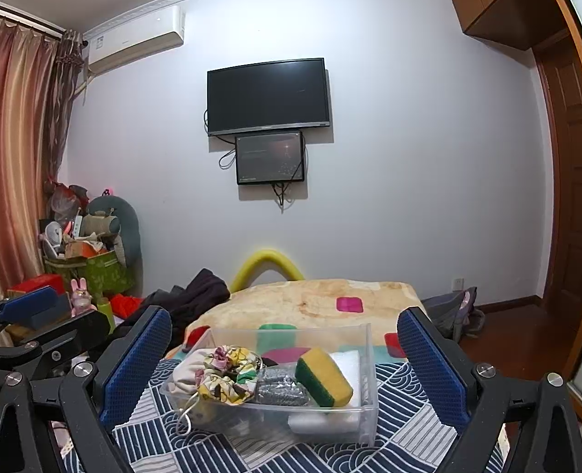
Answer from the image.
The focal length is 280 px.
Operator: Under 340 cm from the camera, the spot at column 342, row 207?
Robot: Yes.
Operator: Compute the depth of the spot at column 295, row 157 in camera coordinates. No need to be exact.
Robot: 155 cm.
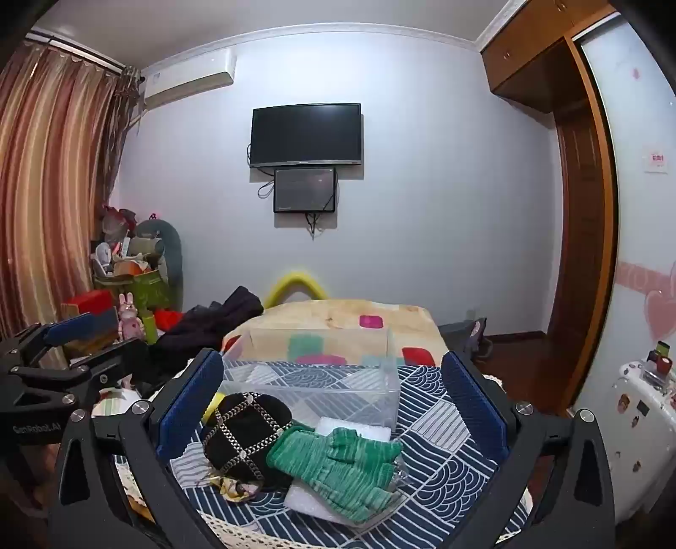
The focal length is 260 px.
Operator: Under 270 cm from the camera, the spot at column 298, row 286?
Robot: Yes.
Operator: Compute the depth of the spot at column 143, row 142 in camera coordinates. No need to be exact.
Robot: 155 cm.
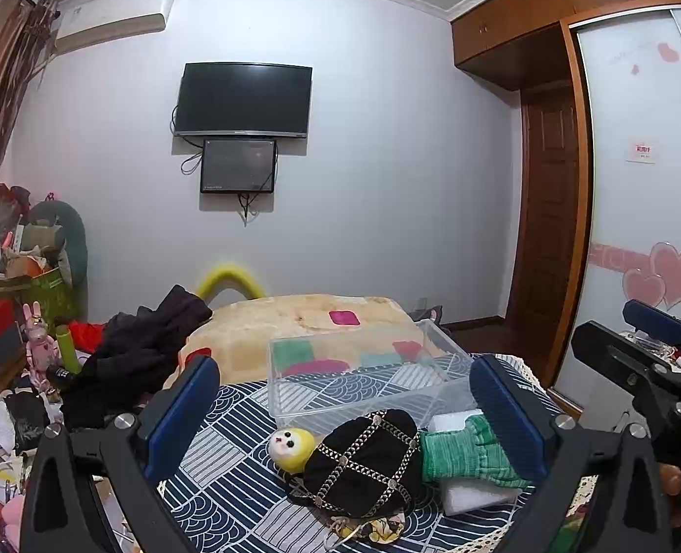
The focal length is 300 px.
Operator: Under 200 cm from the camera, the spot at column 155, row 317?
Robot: Yes.
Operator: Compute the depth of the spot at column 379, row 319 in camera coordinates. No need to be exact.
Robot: 97 cm.
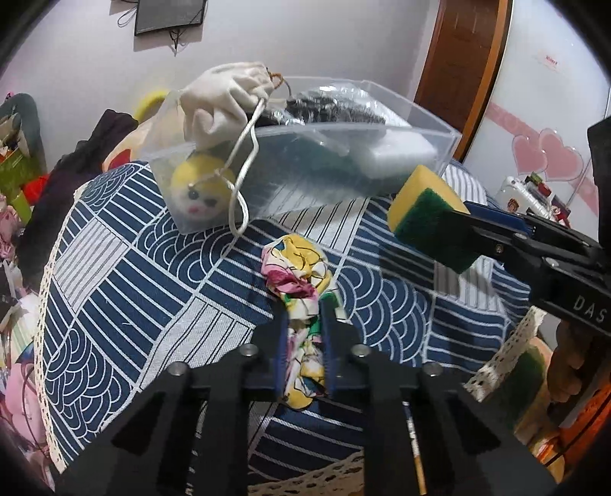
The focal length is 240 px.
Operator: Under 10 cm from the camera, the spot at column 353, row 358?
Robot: Yes.
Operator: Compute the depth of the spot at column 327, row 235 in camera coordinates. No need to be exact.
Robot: 17 cm.
